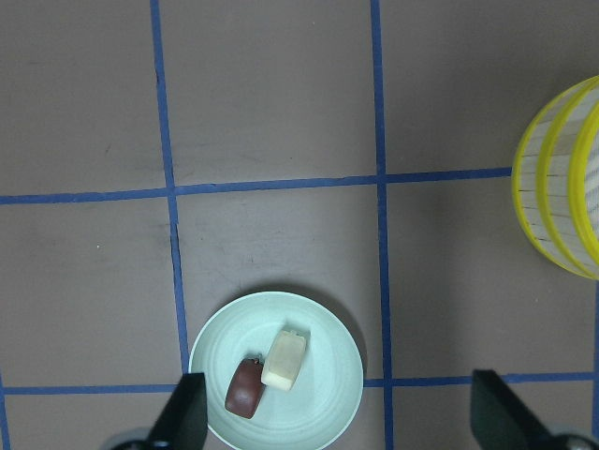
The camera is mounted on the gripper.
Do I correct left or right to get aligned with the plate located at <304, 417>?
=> Left.
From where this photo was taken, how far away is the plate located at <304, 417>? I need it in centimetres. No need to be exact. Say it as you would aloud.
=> Fifty-two centimetres.
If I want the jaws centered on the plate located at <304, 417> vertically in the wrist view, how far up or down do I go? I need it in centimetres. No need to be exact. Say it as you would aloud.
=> Down: twenty-one centimetres.
